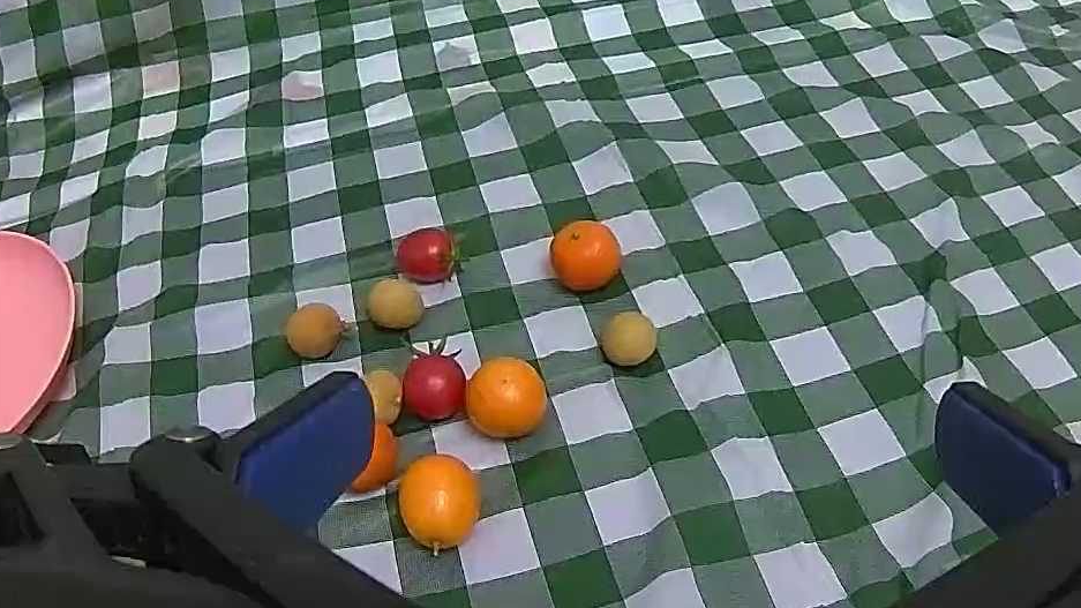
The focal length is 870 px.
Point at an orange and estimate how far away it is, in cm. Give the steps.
Pixel: (502, 390)
Endpoints: (466, 398), (546, 398)
Apparent size = 546 − 466 = 80 px
Actual size ≈ 3.7 cm
Distance from the camera = focal length × actual size ÷ apparent size = 870 × 3.7 ÷ 80 = 40.2 cm
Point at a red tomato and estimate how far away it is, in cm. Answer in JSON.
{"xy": [425, 255], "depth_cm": 46.9}
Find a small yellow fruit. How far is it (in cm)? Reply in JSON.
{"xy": [630, 338], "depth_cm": 42.4}
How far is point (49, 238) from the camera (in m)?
0.486
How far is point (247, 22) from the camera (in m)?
0.644
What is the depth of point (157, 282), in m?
0.465
